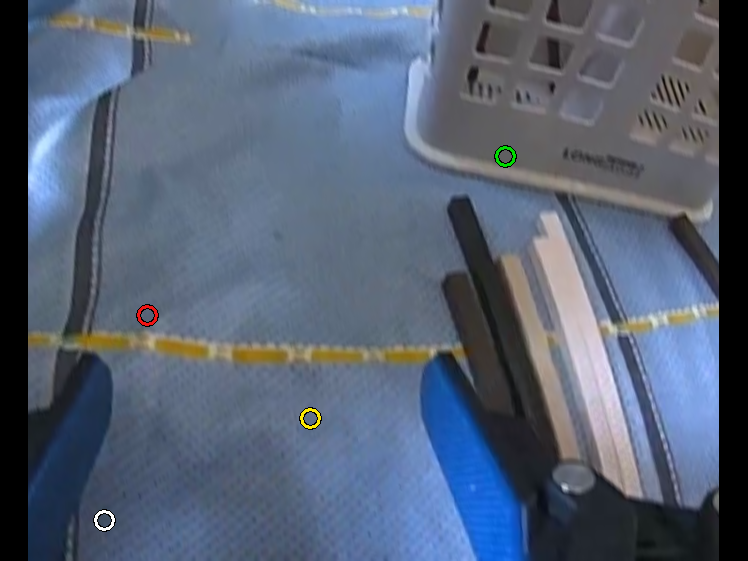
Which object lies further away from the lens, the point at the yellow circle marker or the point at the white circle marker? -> the point at the yellow circle marker
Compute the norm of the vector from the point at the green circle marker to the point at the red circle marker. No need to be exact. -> around 13 centimetres
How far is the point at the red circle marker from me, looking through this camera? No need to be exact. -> around 14 centimetres
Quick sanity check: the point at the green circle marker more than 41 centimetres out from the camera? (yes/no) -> no
